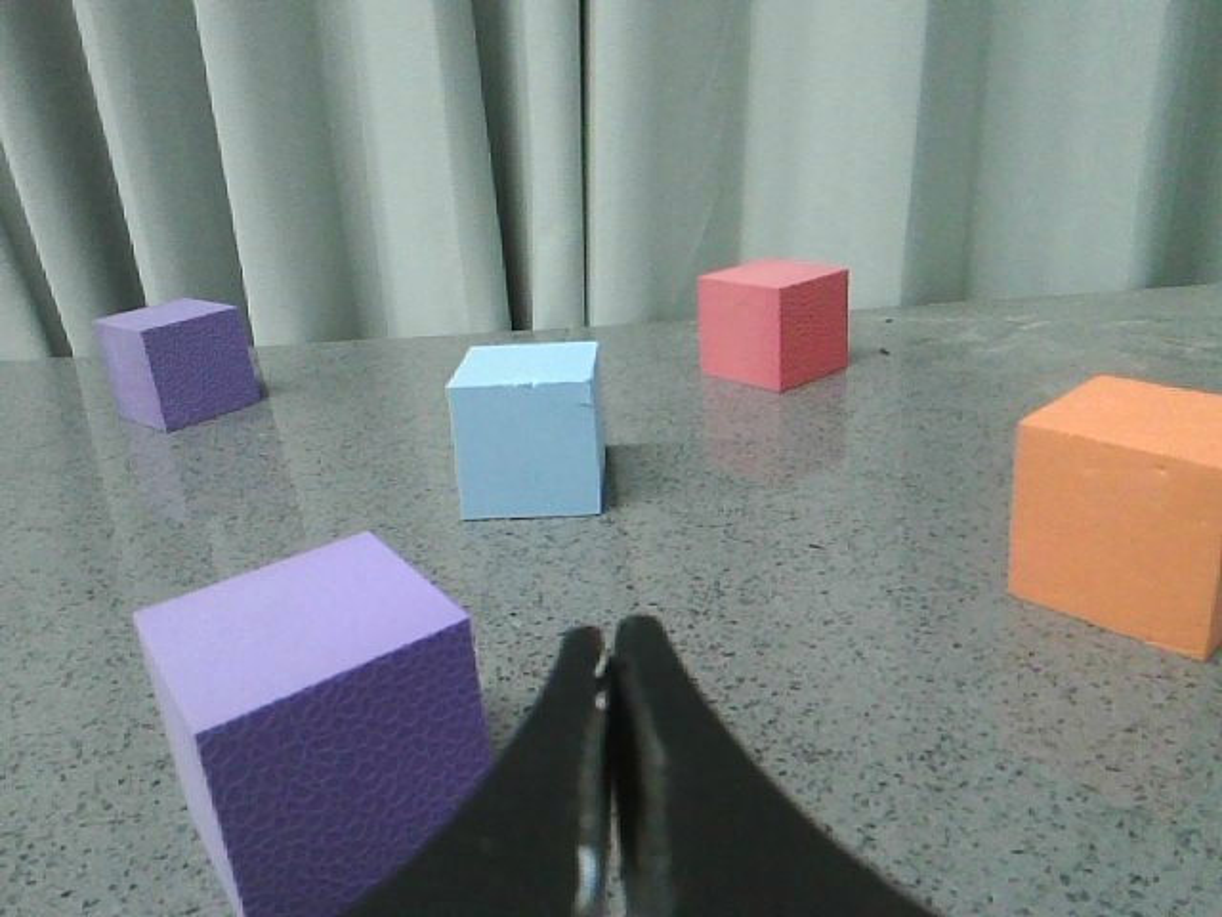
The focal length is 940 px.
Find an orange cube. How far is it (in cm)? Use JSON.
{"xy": [1123, 512], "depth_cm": 28.0}
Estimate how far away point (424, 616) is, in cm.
21.7
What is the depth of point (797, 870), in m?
0.065
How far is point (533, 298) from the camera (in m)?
0.701
